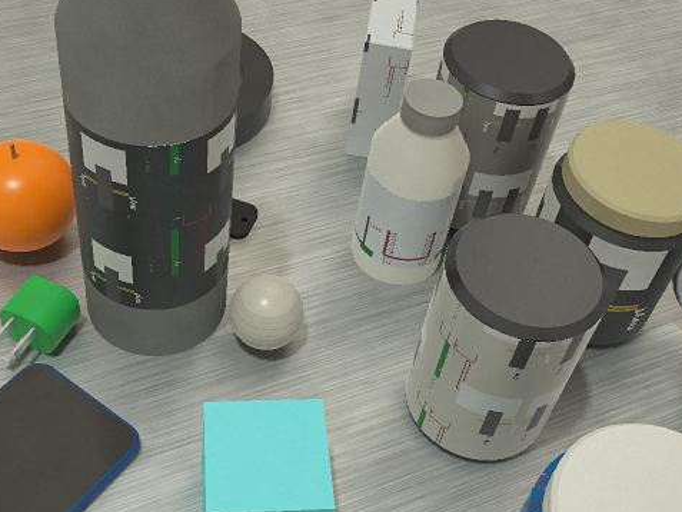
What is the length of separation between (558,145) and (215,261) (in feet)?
0.951

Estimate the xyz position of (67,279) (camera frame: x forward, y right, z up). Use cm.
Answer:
(53.2, -15.2, -1.3)

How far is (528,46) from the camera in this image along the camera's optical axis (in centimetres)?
54.1

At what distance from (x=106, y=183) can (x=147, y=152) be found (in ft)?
0.100

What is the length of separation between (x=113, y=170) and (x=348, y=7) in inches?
14.86

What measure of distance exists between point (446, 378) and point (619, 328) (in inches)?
5.16

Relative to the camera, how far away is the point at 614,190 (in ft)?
1.571

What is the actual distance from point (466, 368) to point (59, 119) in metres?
0.329

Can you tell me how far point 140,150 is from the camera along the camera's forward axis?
0.396m

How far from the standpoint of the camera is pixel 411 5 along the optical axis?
58.9 centimetres

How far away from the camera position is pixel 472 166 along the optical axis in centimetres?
55.0

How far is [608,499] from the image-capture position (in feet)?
1.147

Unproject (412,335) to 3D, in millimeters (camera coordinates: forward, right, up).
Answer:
(537, 40, -44)

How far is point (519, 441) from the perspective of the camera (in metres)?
0.477

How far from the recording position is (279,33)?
704 millimetres

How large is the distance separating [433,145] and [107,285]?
0.178 meters

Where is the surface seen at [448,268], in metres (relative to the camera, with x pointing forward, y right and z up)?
(0.428, 0.047, -0.005)

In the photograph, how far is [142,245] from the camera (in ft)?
1.442
